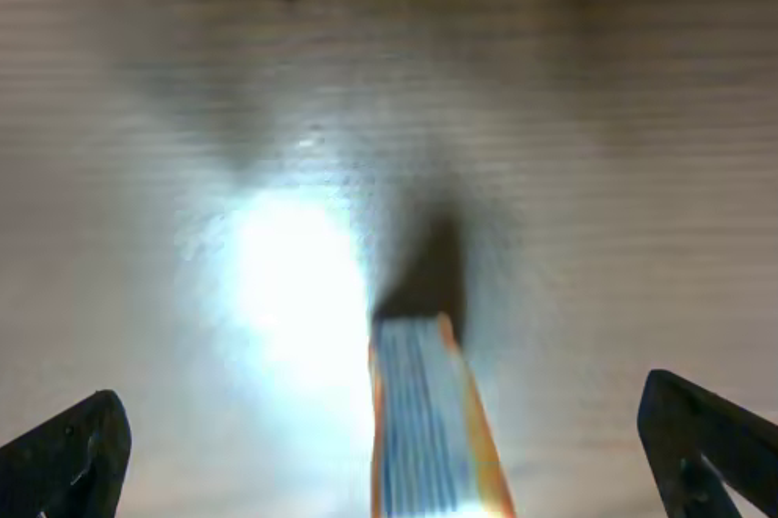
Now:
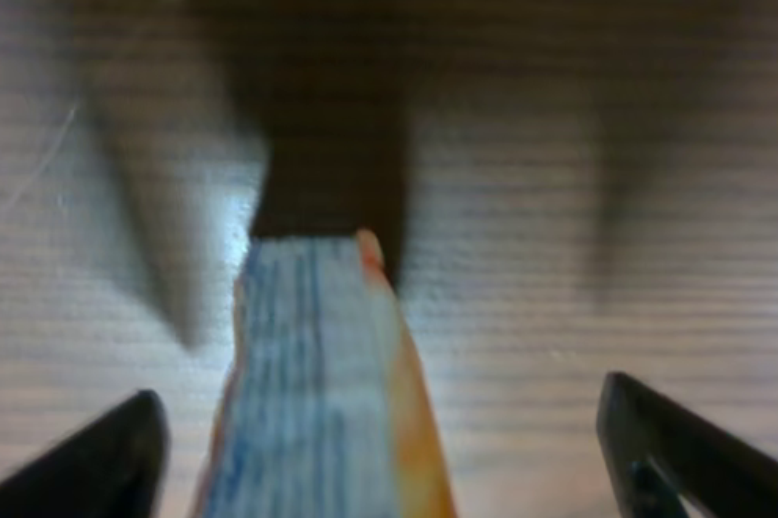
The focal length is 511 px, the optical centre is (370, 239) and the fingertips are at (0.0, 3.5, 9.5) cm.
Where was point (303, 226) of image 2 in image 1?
[404, 305]
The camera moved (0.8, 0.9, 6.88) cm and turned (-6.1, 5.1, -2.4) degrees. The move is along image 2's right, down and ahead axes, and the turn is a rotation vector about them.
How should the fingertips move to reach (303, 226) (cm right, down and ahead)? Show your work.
In image 1: (404, 305)
Lens distortion: small
With the camera's turn undone = (404, 305) rotated by (6.1, -5.1, 2.4) degrees = (357, 251)
Disparity in x = 357 - 303 = 54 px
Pixels from centre = 357 - 370 = -13 px
Depth = (focal length * move right - pixels from centre * move ahead) / disparity = (511 * 0.8 - (-13) * 6.88) / 54 = (408.8 - (-89.44)) / 54 = 498.24 / 54 = 9.2 cm
Right of the camera = (x - centre x) * depth / focal length = (303 - 370) * 9.2 / 511 = -1.2 cm
Down from the camera = (y - centre y) * depth / focal length = (226 - 239) * 9.2 / 511 = -0.2 cm
Offset = (right, down, depth) - fingertips = (-1.2, -0.2, 9.2) - (0.0, 3.5, 9.5) = (-1.2, -3.7, -0.3) cm
Would the fingertips close on that exact spot? no
